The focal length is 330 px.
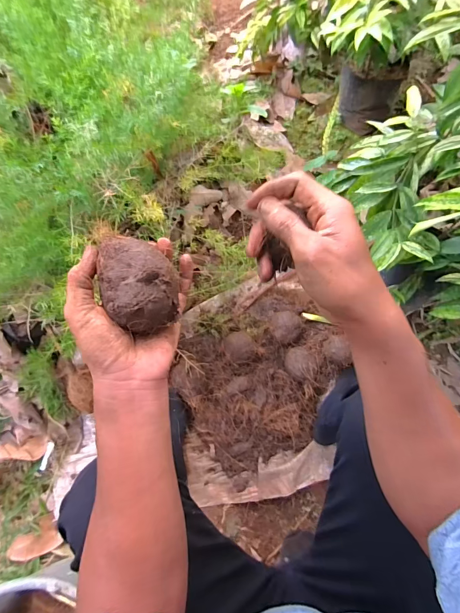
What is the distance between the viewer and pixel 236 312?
81.3 cm

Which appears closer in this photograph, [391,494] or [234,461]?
[391,494]

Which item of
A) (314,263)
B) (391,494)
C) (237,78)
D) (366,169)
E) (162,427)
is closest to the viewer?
(314,263)

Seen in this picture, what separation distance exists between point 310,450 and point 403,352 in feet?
1.861

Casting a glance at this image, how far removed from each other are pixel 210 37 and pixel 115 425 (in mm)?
1334

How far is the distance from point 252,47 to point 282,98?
0.536ft

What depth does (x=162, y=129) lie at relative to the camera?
0.650m

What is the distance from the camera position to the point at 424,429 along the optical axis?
0.857 feet

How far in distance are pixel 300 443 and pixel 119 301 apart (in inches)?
24.48

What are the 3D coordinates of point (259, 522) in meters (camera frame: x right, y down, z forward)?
(0.063, 0.462, 0.705)

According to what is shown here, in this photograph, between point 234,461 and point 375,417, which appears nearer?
point 375,417

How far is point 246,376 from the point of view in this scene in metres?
0.759

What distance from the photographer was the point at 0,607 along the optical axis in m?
0.539

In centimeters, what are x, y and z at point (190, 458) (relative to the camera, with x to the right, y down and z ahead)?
(-8.9, 33.8, 73.4)

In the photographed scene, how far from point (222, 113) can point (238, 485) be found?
0.832 meters

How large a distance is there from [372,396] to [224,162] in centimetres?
62.7

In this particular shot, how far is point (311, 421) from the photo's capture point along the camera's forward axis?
74.4 centimetres

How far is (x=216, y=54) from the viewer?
110.9 cm

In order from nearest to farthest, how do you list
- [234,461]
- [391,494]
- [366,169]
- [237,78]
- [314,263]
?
[314,263]
[391,494]
[366,169]
[234,461]
[237,78]

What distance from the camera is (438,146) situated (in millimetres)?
539

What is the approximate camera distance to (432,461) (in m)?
0.264

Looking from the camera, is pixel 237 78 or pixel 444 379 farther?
pixel 237 78

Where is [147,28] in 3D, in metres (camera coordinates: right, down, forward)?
(-0.202, -0.684, 0.812)
